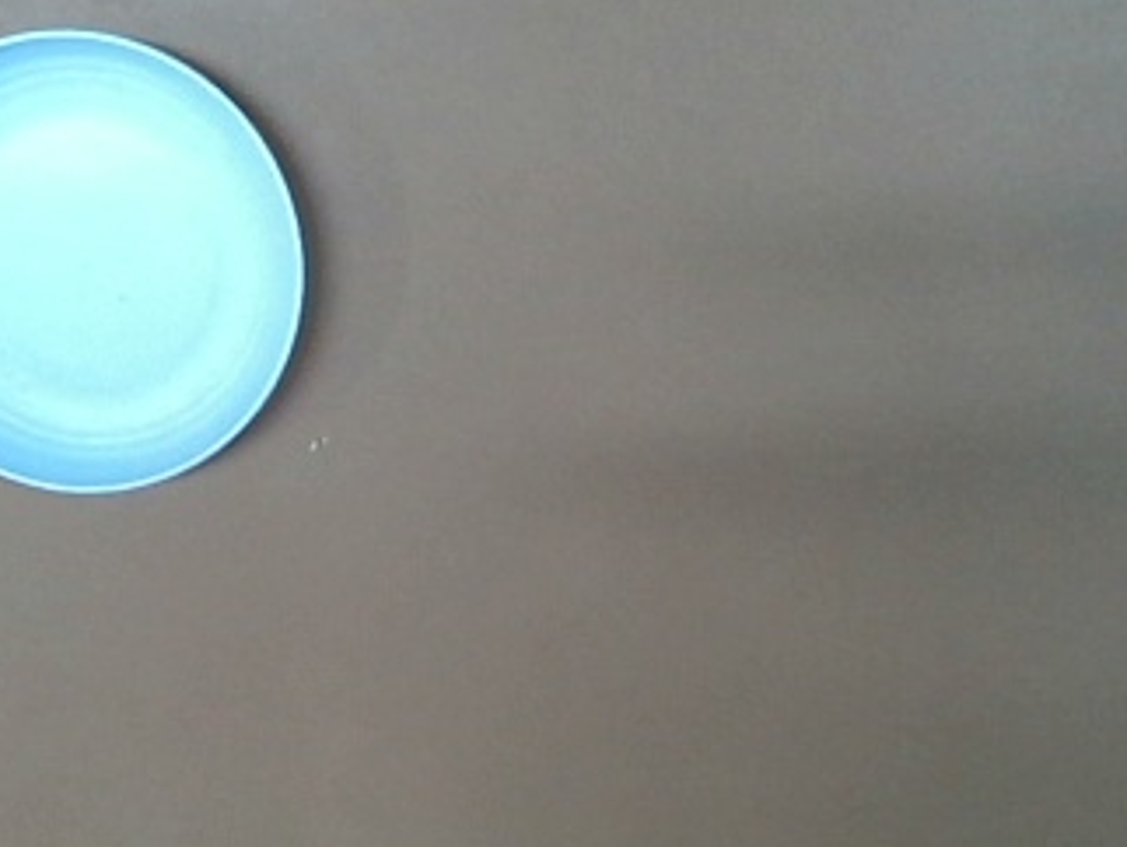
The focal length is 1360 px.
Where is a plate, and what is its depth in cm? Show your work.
Position in the image: (75, 250)
Edge pixels: (75, 33), (75, 491)
Span in the image = 491 − 33 = 458 px
Actual span ≈ 19.8 cm
Depth = focal length × actual span / span in the image = 1360 × 19.8 / 458 = 58.8 cm
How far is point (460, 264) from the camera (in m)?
0.594
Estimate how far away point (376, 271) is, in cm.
59.7
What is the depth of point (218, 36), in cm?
57.8
